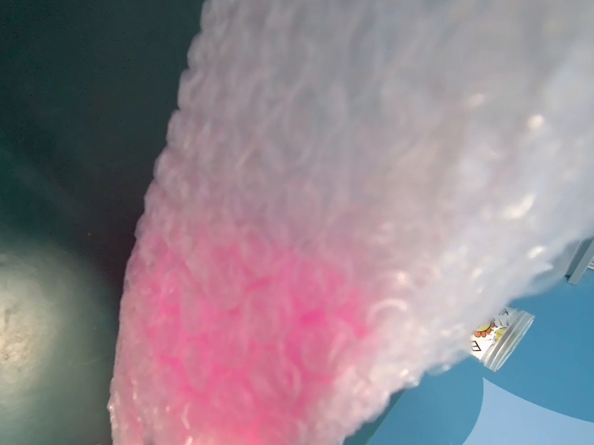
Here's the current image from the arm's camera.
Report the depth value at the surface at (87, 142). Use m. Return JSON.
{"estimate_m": 0.087}
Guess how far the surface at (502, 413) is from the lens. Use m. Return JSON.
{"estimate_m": 0.497}
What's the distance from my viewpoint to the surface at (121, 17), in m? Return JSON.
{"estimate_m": 0.084}
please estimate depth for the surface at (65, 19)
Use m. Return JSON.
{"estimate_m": 0.074}
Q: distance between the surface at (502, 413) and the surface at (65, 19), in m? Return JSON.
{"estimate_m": 0.631}
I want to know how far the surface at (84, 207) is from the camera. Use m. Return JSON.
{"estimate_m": 0.092}
